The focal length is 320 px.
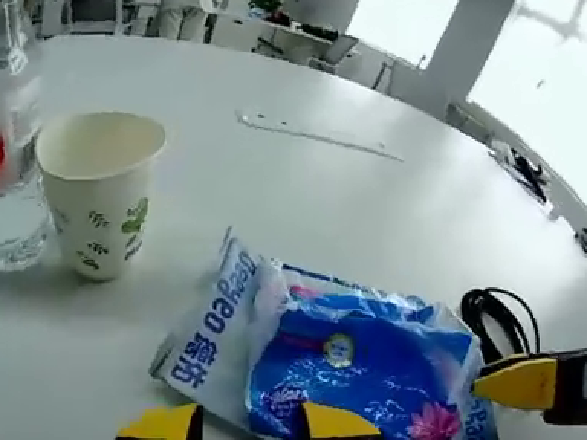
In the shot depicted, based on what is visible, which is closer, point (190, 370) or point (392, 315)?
point (190, 370)

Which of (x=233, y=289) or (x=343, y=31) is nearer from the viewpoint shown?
(x=233, y=289)

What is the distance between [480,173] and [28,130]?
949mm

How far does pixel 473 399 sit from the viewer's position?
167mm

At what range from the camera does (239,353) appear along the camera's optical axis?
15.0 centimetres

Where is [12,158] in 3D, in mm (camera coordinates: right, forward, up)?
(-124, 104, 34)

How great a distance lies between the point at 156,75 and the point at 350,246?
433mm

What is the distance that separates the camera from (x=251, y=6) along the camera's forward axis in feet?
9.795

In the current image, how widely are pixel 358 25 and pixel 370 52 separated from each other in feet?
2.342

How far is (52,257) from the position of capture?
0.159 meters

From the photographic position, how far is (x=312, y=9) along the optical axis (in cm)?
464.8

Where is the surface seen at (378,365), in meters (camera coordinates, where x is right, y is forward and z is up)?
(0.049, 0.162, -0.079)

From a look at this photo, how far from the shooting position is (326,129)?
49.7 centimetres

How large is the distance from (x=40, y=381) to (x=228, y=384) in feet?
0.315

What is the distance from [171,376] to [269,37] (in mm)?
4581

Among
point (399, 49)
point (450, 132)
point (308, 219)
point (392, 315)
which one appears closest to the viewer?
point (392, 315)

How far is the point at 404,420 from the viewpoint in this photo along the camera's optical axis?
0.142m

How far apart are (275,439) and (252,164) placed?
26.0 cm

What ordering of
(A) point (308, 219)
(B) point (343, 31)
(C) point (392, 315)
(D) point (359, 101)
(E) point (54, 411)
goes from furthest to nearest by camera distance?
1. (B) point (343, 31)
2. (D) point (359, 101)
3. (A) point (308, 219)
4. (C) point (392, 315)
5. (E) point (54, 411)

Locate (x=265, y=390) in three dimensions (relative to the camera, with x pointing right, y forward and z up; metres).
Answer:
(-0.011, 0.133, -0.078)

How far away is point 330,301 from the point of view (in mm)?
192

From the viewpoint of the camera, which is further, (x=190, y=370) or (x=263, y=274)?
(x=263, y=274)

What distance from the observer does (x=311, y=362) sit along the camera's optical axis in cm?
15.1
